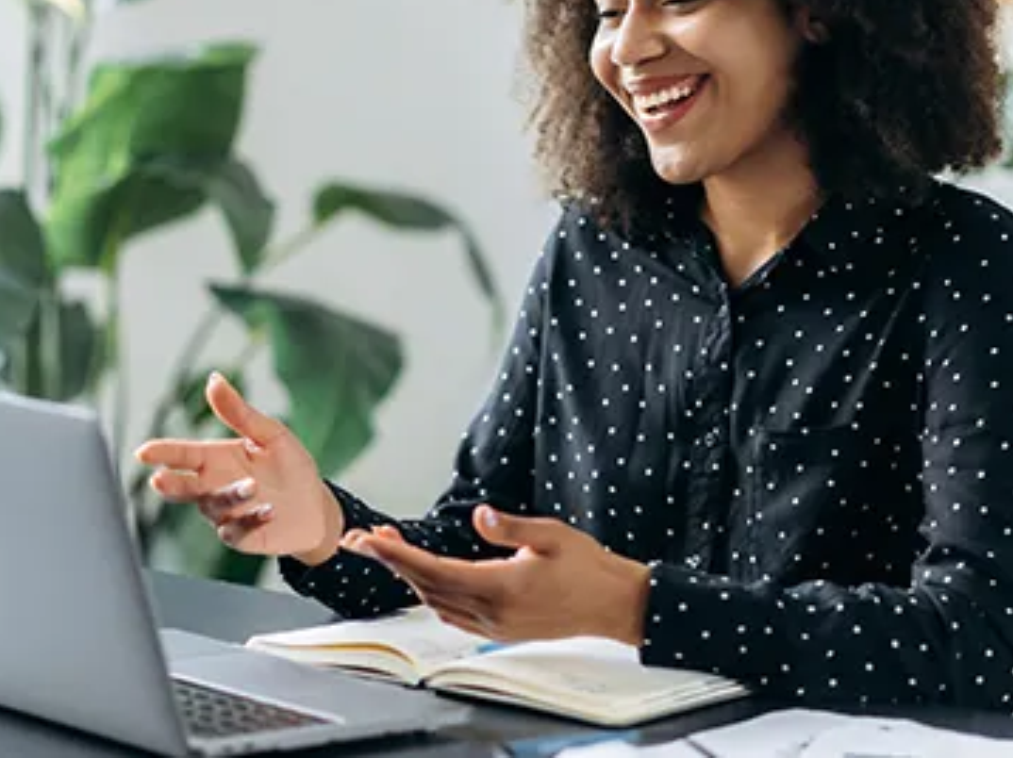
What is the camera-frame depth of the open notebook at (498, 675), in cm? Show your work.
Edge pixels: (247, 643), (747, 694)
Actual span across the line of sight ~ 29.1 cm
Apparent span = sqrt((747 - 247)**2 + (694 - 643)**2) = 503 px
Focal length ~ 2410 px
Depth = focal length * actual span / apparent span = 2410 * 29.1 / 503 = 139.4 cm
